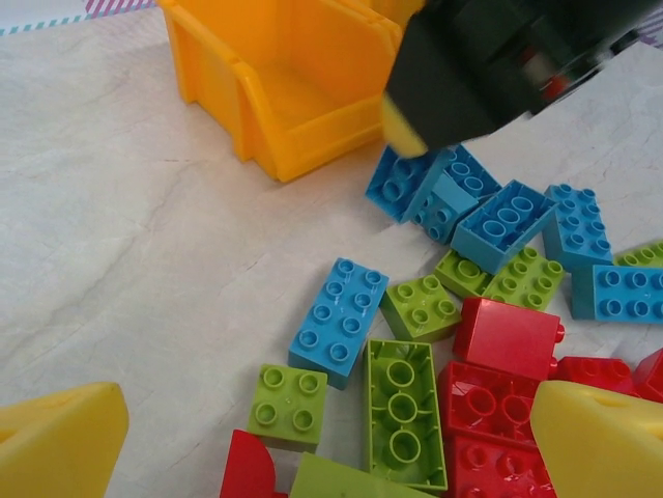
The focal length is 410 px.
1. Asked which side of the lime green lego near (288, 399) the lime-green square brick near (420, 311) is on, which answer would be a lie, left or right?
left
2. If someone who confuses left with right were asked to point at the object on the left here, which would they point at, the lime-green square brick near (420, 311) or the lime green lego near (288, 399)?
the lime-green square brick
